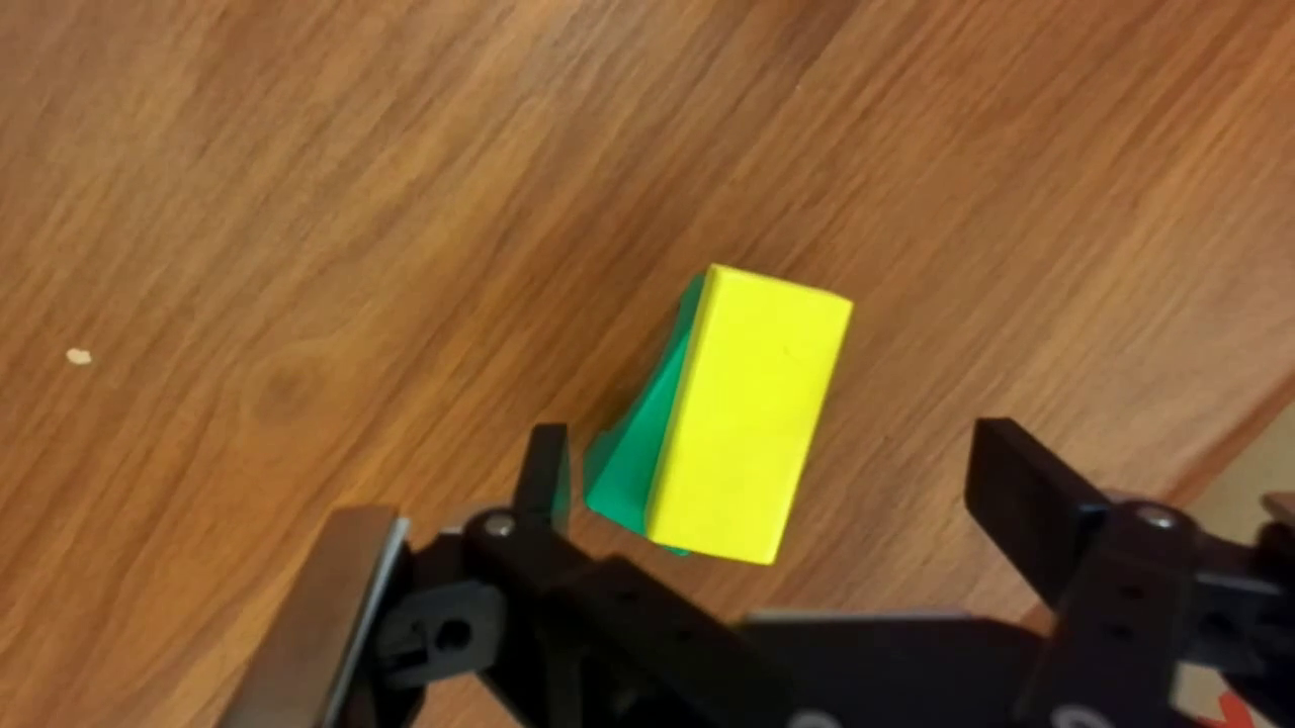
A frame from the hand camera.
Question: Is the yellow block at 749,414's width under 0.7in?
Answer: No

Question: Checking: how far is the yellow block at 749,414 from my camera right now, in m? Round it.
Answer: It's roughly 0.16m from the lens.

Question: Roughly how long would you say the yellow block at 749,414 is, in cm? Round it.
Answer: Looks like 6cm.

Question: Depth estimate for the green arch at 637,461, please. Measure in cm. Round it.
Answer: Close to 18cm.

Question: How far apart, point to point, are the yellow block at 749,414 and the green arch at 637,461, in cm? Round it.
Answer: 3cm or so.

